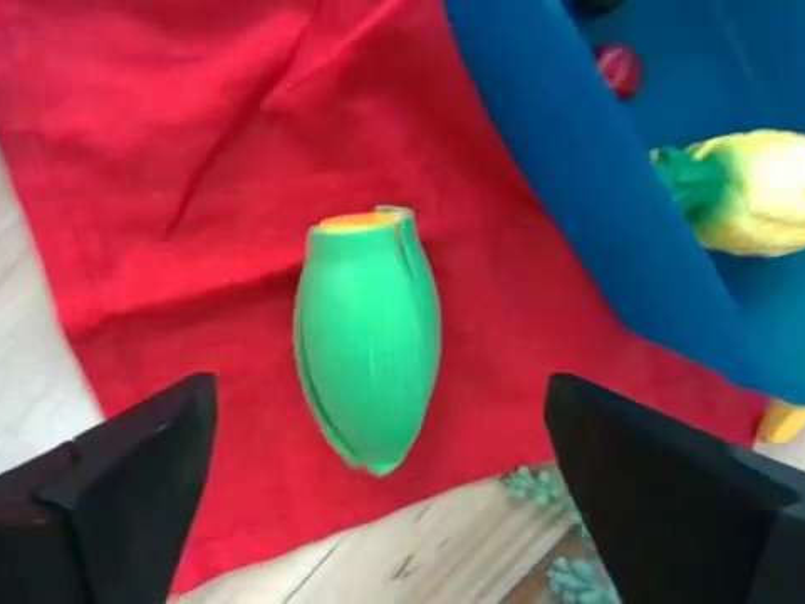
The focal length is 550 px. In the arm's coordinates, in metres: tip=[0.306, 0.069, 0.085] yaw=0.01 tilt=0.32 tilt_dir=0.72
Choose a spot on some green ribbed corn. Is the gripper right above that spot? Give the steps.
Green ribbed corn: pixel (368, 311)
Going straight down, the gripper lands at: (328, 341)
Offset right in the picture: about 0.011 m
Offset up in the picture: about 0.010 m
Picture right, in the arm's axes = (cos(yaw), sin(yaw)) = (cos(0.01), sin(0.01)) = (1.000, 0.010)
Picture up, in the arm's axes = (-sin(yaw), cos(yaw)) = (-0.010, 1.000)
Move = offset right * picture right + offset up * picture up = 0.011 * (1.000, 0.010) + 0.010 * (-0.010, 1.000) = (0.011, 0.010) m
Goal = tip + move = (0.306, 0.069) + (0.011, 0.010) = (0.317, 0.079) m
Length of the move = sqrt(0.011^2 + 0.010^2) = 0.015 m
Lined up (within 0.02 m)? 0.015 < 0.02, so yes
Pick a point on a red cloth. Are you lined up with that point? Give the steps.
Red cloth: pixel (212, 123)
Going straight down, the gripper lands at: (328, 341)
Offset right in the picture: about -0.033 m
Offset up in the picture: about 0.070 m
Picture right, in the arm's axes = (cos(yaw), sin(yaw)) = (cos(0.01), sin(0.01)) = (1.000, 0.010)
Picture up, in the arm's axes = (-sin(yaw), cos(yaw)) = (-0.010, 1.000)
Move = offset right * picture right + offset up * picture up = -0.033 * (1.000, 0.010) + 0.070 * (-0.010, 1.000) = (-0.034, 0.070) m
Goal = tip + move = (0.306, 0.069) + (-0.034, 0.070) = (0.272, 0.139) m
Length of the move = sqrt((-0.034)^2 + 0.070^2) = 0.078 m
Lined up (within 0.02 m)? 0.078 >= 0.02, so no
